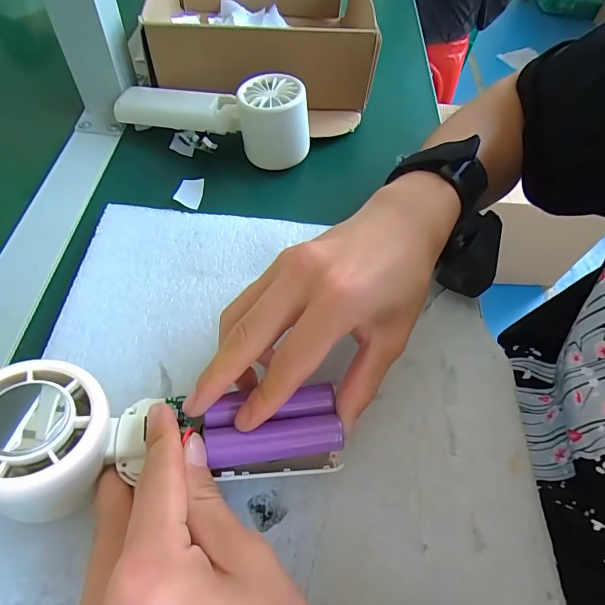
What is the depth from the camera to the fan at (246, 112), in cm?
33.5
